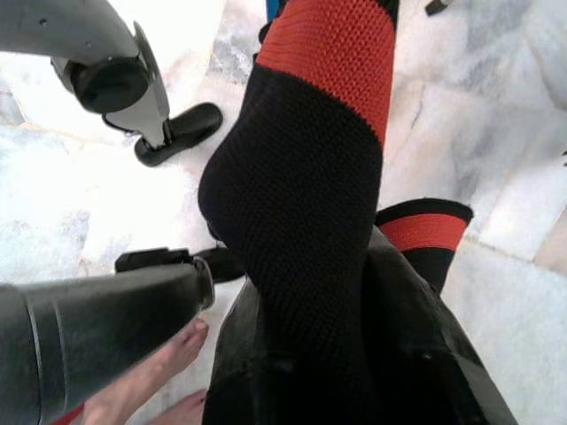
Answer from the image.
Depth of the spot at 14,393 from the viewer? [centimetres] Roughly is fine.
18 centimetres.
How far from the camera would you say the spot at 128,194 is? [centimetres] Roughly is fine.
74 centimetres.
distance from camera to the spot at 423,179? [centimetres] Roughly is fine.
72 centimetres.
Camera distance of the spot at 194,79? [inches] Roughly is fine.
29 inches.
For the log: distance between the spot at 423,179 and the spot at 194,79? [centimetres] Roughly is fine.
51 centimetres.
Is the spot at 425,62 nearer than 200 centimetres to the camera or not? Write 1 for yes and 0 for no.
1
